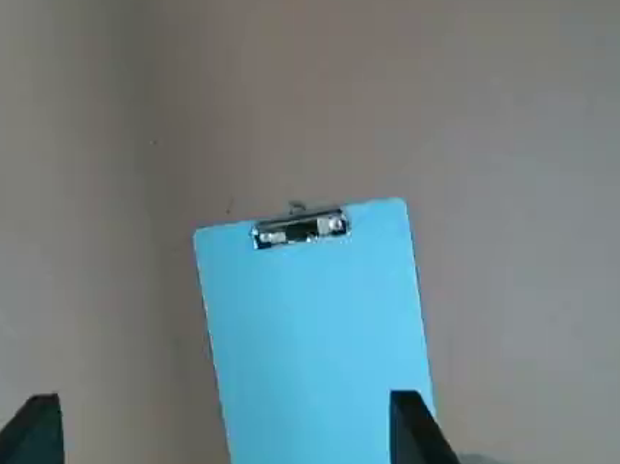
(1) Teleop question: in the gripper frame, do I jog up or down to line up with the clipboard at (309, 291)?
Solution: Down
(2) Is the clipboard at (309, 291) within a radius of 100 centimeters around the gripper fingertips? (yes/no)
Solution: Yes
